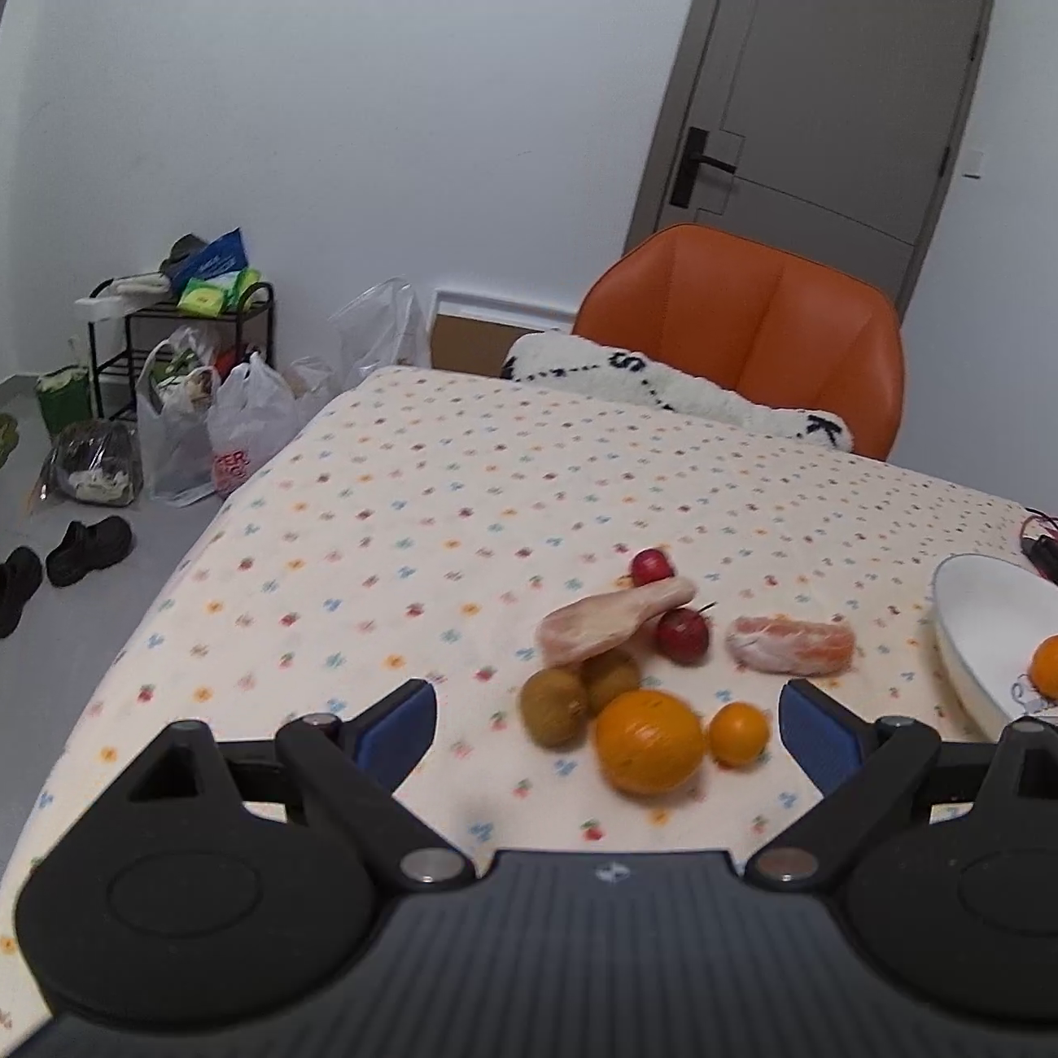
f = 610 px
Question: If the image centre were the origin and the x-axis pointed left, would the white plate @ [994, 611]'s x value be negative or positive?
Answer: Negative

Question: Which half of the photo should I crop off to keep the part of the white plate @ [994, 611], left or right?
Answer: Left

